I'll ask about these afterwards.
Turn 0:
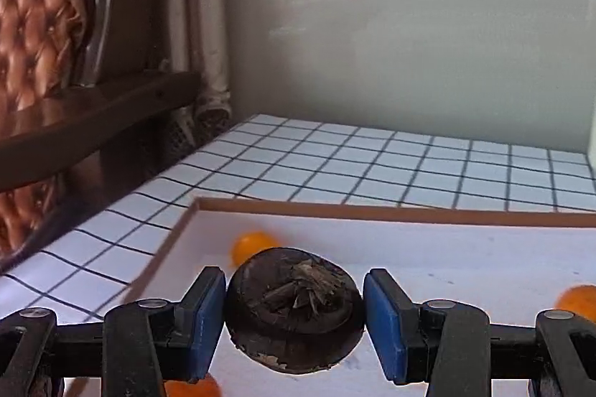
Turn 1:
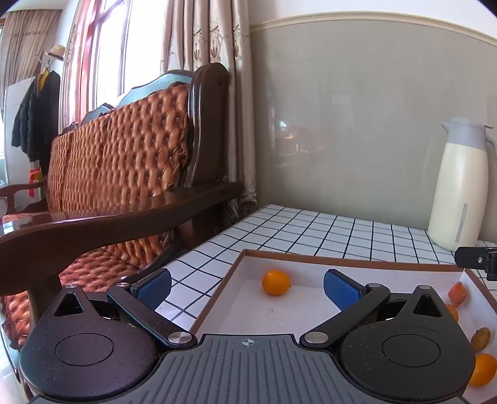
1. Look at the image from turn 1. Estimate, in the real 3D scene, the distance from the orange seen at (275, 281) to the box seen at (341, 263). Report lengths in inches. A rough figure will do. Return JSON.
{"value_in": 3}
